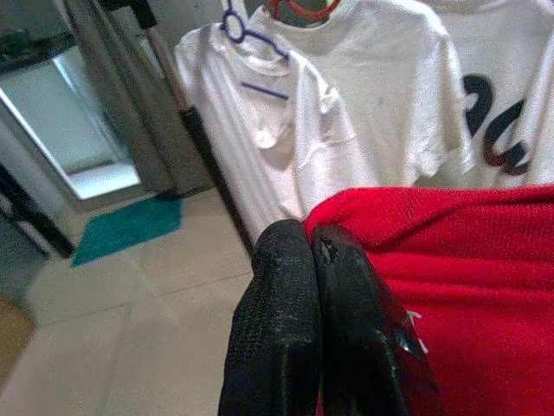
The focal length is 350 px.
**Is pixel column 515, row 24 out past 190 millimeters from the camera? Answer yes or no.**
Yes.

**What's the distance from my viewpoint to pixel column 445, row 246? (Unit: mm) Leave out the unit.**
98

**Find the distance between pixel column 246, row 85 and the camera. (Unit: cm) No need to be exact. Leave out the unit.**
49

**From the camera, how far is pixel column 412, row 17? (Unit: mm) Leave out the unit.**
366

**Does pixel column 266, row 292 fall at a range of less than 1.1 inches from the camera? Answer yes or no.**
No.

